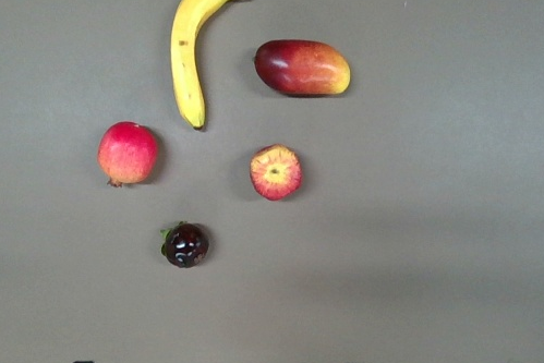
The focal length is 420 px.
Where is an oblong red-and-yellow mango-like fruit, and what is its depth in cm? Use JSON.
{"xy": [298, 68], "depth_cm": 51.2}
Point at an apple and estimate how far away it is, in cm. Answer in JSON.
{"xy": [276, 167], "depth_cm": 52.4}
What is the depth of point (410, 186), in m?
0.583
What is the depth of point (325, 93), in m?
0.538
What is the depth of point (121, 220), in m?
0.607
